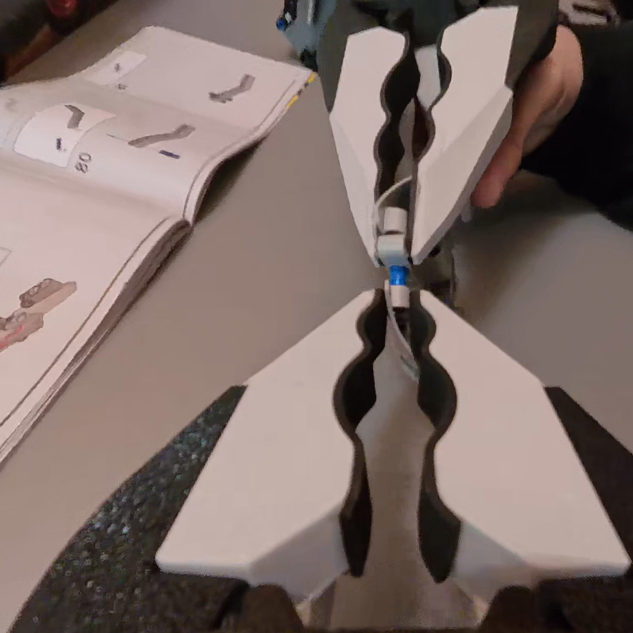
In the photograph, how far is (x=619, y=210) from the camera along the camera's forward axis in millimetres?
280

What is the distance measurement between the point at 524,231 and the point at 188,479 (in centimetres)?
26.1

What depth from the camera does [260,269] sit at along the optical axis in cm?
24.8

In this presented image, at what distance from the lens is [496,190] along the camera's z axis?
17.9 cm

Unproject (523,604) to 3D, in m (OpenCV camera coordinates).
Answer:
(0.026, 0.036, 0.053)

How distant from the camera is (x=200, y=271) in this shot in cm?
24.6

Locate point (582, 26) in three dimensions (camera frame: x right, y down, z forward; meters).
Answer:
(0.142, -0.153, 0.240)

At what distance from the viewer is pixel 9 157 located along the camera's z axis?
0.917 feet

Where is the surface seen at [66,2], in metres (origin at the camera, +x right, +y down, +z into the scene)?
(-0.163, -0.212, 0.372)

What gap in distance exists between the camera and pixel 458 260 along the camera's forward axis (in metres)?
0.260

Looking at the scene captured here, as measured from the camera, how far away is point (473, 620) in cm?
14.9

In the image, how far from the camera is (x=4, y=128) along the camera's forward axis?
282 mm

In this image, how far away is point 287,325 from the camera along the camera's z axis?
0.227 metres
